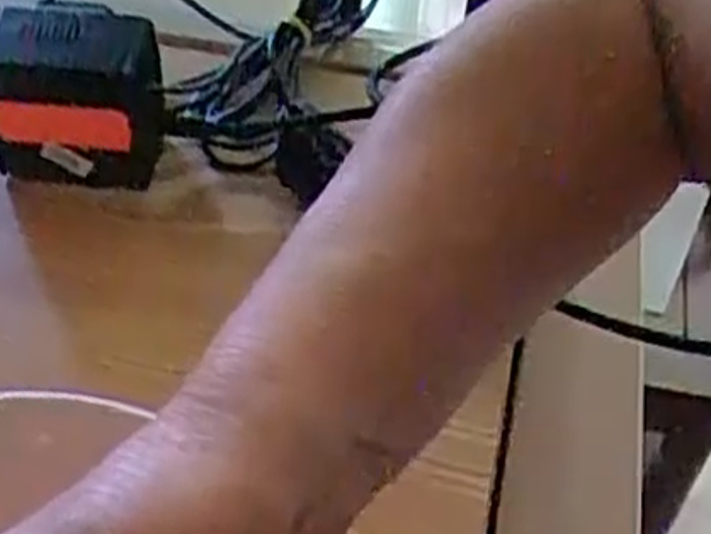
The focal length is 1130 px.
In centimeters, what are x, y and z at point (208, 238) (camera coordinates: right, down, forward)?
(-7.0, -1.3, 53.9)

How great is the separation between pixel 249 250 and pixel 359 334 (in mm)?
272

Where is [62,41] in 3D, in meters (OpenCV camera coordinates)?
(-0.137, -0.105, 0.525)

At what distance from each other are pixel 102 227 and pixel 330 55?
6.96 inches

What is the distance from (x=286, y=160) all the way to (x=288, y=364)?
0.322 meters

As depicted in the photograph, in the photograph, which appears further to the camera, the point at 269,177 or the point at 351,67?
the point at 351,67

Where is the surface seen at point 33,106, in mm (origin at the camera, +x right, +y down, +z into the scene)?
(-150, -75, 521)

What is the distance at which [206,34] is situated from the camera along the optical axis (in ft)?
2.085

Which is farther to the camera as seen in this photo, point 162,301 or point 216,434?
point 162,301

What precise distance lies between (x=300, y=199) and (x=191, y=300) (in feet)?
0.263

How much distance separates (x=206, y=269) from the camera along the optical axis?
528 millimetres

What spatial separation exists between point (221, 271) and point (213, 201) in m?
0.043

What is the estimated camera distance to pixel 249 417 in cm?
23.4

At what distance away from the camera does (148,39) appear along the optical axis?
54.0cm

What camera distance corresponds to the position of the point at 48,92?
51.7 cm

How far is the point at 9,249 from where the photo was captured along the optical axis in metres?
0.538

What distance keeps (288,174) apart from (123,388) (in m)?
0.143

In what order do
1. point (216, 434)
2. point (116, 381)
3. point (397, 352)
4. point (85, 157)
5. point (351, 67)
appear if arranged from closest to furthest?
point (216, 434), point (397, 352), point (116, 381), point (85, 157), point (351, 67)

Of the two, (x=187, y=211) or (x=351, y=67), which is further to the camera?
(x=351, y=67)

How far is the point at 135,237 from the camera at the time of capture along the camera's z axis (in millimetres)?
533

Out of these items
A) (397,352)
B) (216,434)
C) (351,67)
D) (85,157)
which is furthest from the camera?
(351,67)

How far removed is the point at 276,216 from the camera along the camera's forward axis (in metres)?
0.551

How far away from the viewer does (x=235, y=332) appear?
0.257 meters
